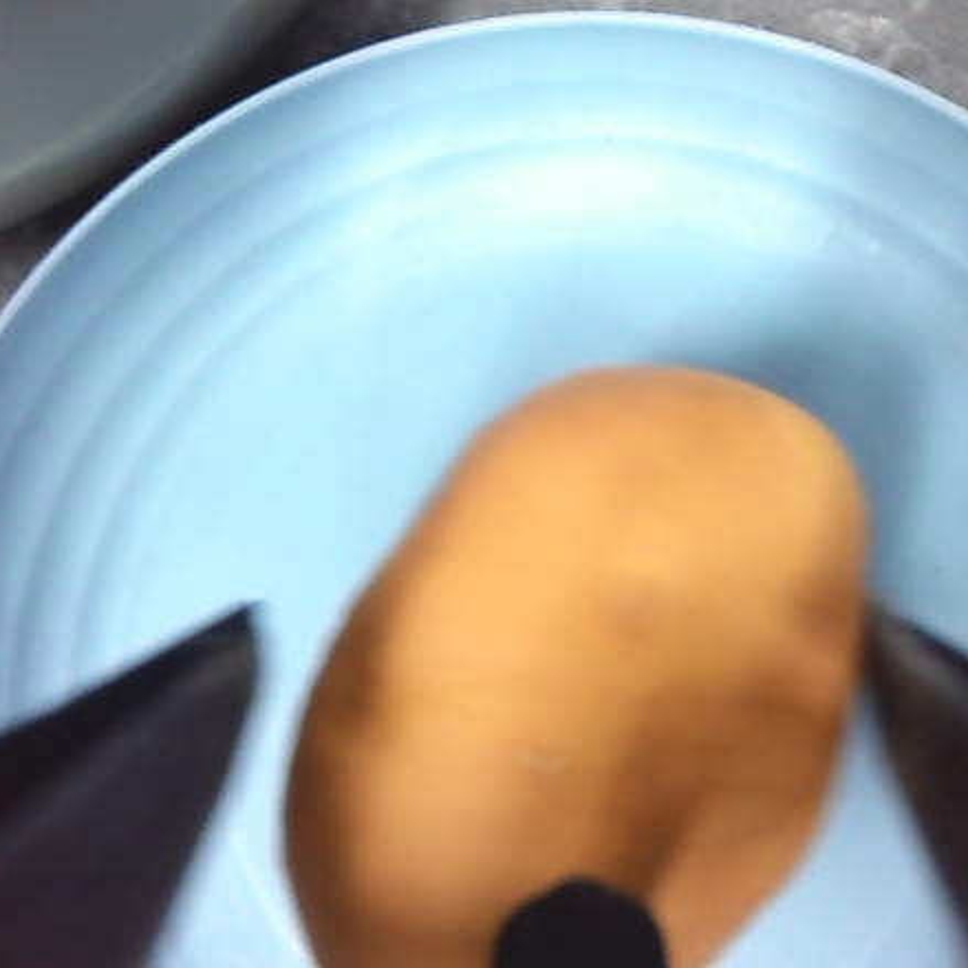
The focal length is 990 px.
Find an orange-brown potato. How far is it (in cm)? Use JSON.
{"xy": [592, 638], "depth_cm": 10.2}
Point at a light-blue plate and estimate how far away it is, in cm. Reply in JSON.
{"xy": [501, 195], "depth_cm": 16.7}
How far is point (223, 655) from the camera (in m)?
0.116
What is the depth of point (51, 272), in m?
0.152
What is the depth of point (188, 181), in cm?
15.5
